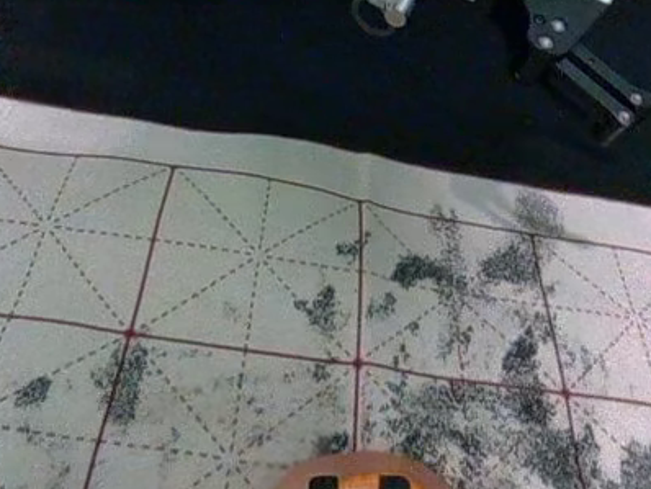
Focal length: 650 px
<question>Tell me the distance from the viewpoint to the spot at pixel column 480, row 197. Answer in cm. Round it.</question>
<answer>around 37 centimetres</answer>
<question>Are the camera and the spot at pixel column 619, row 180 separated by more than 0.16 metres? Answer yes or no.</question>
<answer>yes</answer>
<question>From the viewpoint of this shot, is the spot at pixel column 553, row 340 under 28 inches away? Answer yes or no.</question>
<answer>yes</answer>
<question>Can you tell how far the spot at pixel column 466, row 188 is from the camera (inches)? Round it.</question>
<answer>around 15 inches</answer>
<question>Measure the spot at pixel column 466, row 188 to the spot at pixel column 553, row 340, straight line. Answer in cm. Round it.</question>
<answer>around 10 centimetres</answer>
